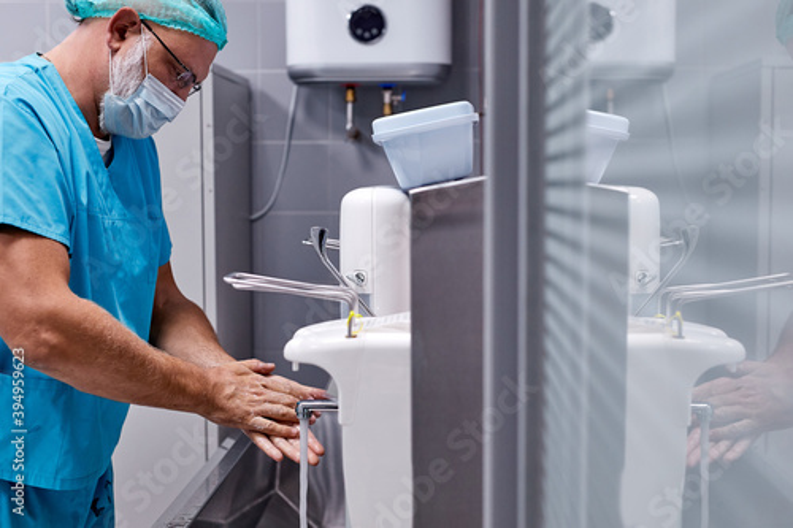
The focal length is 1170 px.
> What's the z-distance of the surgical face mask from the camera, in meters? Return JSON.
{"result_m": 1.77}
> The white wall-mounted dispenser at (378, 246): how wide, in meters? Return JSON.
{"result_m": 0.10}
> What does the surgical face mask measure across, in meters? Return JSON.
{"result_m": 0.16}
